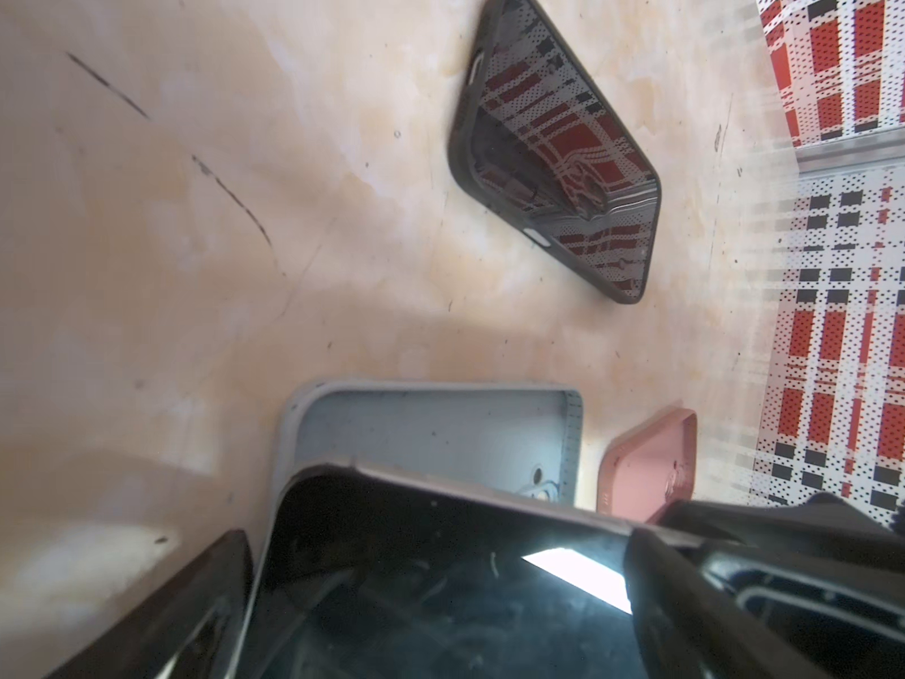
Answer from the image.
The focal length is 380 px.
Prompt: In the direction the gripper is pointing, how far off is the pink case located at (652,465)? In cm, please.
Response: 15.1cm ahead.

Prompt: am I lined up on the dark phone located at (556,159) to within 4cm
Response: No.

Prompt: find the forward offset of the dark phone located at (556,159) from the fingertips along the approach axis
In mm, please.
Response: 112mm in the pointing direction.

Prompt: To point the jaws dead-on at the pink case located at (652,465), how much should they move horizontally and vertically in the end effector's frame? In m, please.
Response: It's 0.162m right and 0.121m down.

